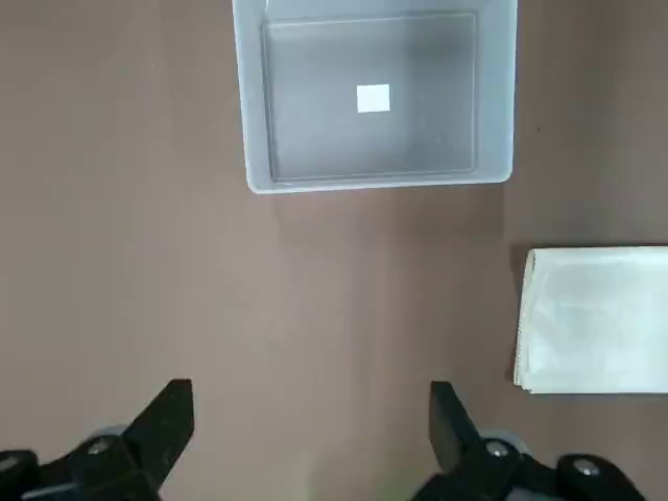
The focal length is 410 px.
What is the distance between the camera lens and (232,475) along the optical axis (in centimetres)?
67.4

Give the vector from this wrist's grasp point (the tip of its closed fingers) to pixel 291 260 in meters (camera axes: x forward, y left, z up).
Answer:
(0.453, 0.058, 0.044)

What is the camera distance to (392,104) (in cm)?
57.0

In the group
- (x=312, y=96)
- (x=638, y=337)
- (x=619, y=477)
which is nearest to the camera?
(x=619, y=477)

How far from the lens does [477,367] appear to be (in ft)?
2.08

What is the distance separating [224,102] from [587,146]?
0.52 metres

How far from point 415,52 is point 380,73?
0.183ft

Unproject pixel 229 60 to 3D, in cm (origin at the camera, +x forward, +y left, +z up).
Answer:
(56.1, 14.9, 27.4)

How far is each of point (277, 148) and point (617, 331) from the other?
0.58 metres

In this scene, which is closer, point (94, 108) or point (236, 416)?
point (94, 108)

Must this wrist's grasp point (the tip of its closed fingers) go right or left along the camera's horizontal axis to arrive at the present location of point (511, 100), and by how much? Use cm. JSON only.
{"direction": "right", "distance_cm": 21.5}

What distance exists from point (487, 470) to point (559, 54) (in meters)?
0.63

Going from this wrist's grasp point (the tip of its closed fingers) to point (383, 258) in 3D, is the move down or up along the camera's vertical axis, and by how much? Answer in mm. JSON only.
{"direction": "up", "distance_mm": 48}

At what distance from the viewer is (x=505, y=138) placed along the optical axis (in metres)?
0.49

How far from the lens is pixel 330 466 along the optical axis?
0.67m

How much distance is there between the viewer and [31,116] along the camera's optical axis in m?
0.58

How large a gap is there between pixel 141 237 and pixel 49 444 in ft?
1.29

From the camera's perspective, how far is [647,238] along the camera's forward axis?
1.954ft

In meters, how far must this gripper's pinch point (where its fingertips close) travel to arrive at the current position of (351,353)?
0.49

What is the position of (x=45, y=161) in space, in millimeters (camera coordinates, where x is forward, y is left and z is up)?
(589, 426, 140)

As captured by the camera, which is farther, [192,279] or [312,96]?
[192,279]

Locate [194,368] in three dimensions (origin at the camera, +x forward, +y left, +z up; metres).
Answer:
(0.641, 0.224, -0.179)

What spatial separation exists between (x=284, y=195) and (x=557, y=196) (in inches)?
15.73

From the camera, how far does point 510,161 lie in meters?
0.48

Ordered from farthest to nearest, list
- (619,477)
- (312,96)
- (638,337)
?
(638,337), (312,96), (619,477)

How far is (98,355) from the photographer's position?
0.64 m

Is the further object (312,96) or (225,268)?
(225,268)
